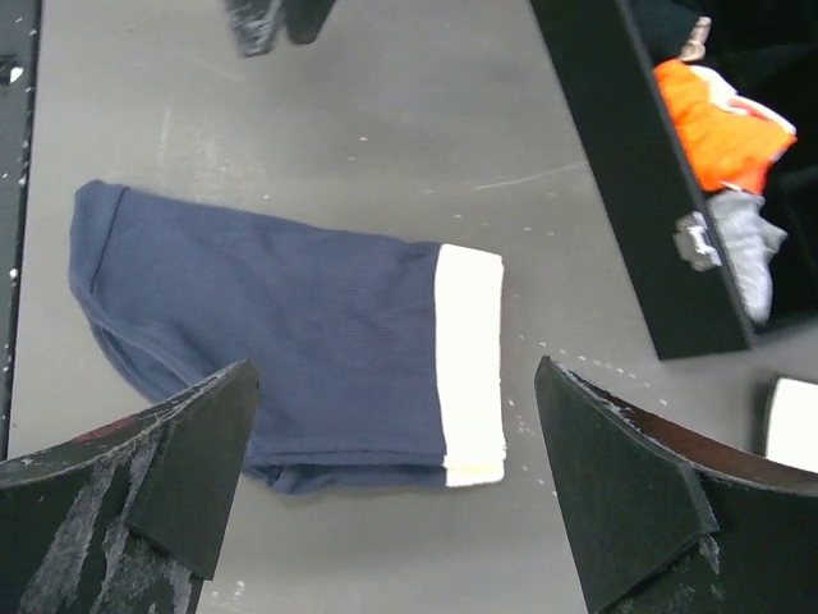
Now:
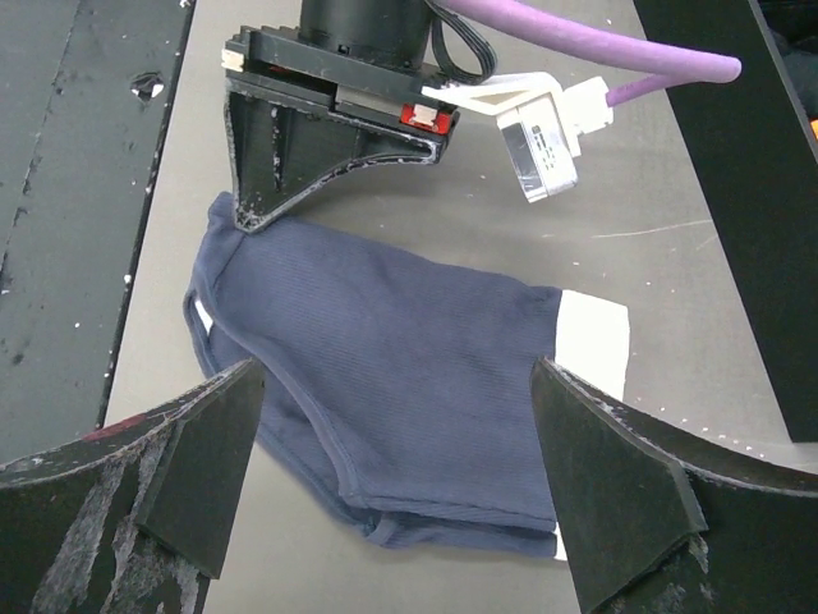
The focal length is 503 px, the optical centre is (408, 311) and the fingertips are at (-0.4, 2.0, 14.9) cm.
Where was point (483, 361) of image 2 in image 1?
[371, 319]
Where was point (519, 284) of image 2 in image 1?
[399, 243]
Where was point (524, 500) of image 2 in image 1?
[414, 441]
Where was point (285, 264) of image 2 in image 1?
[168, 246]
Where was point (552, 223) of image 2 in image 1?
[434, 179]
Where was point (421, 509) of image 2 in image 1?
[317, 460]
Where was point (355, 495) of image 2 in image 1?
[254, 456]
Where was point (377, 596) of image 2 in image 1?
[289, 537]
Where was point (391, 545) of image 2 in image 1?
[296, 491]
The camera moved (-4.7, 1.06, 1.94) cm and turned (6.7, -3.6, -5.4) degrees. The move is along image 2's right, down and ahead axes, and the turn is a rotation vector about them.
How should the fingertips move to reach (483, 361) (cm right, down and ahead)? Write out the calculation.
In image 1: (371, 319)
Lens distortion: small
Corrected for the turn = (371, 319) rotated by (-6.7, 3.6, 5.4) degrees = (399, 376)
Disparity in x = 399 - 483 = -84 px
Pixels from centre = 399 - 408 = -9 px
Depth = (focal length * move right - pixels from centre * move ahead) / disparity = (503 * (-4.7) - (-9) * 1.94) / (-84) = (-2364.1 - (-17.46)) / (-84) = -2346.64 / (-84) = 27.9 cm
Right of the camera = (x - centre x) * depth / focal length = (483 - 408) * 27.9 / 503 = 4.2 cm
Down from the camera = (y - centre y) * depth / focal length = (361 - 311) * 27.9 / 503 = 2.8 cm
Offset = (right, down, depth) - fingertips = (4.2, 2.8, 27.9) - (-0.4, 2.0, 14.9) = (4.6, 0.8, 13.0) cm
Is that point where the fingertips would close? no
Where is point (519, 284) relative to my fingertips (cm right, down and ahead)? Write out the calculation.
In image 1: (399, 243)
Lens distortion: small
Corrected for the turn = (399, 243) rotated by (-6.7, 3.6, 5.4) degrees = (434, 303)
Disparity in x = 434 - 519 = -85 px
Pixels from centre = 434 - 408 = 26 px
Depth = (focal length * move right - pixels from centre * move ahead) / disparity = (503 * (-4.7) - 26 * 1.94) / (-85) = (-2364.1 - 50.44) / (-85) = -2414.54 / (-85) = 28.4 cm
Right of the camera = (x - centre x) * depth / focal length = (519 - 408) * 28.4 / 503 = 6.3 cm
Down from the camera = (y - centre y) * depth / focal length = (284 - 311) * 28.4 / 503 = -1.5 cm
Offset = (right, down, depth) - fingertips = (6.3, -1.5, 28.4) - (-0.4, 2.0, 14.9) = (6.7, -3.5, 13.5) cm
Is that point where the fingertips would close? no
